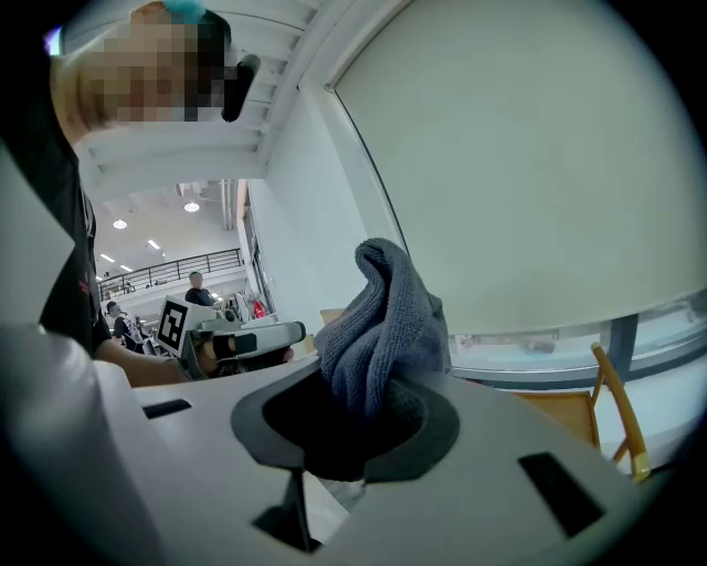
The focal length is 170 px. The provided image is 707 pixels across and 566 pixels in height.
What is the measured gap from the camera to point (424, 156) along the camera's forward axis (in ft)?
2.064

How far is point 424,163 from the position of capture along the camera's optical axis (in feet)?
2.097

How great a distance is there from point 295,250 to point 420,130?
48.44 inches

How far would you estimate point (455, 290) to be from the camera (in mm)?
667

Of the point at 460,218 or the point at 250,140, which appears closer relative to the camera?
the point at 460,218

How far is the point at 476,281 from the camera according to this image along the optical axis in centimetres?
58.8

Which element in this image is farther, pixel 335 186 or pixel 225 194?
pixel 225 194

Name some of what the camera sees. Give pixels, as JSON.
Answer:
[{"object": "cloth", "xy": [381, 320]}]

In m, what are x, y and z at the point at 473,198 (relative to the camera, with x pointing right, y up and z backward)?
(0.469, 0.311, -0.528)

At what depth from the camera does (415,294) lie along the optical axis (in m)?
0.085

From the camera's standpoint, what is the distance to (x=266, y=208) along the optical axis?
1.930 m

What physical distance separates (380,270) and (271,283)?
8.769 feet

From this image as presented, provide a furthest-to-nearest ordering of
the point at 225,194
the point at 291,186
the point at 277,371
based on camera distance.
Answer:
the point at 225,194 → the point at 291,186 → the point at 277,371

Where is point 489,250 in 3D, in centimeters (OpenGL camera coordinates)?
(52.3, 10.7, -52.5)

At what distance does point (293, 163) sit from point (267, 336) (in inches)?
57.74

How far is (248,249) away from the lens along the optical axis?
18.508 ft

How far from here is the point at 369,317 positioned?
87 millimetres

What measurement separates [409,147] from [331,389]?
3.156ft
